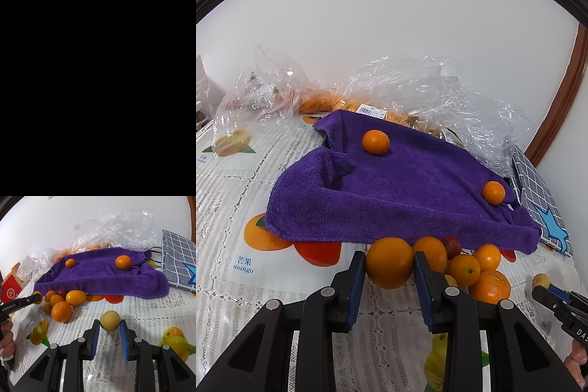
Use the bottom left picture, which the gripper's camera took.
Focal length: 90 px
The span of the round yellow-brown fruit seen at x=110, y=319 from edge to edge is 25 mm.
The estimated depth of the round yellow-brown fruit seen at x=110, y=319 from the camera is 110 mm.
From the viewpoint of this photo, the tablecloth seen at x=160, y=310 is 142 mm away.
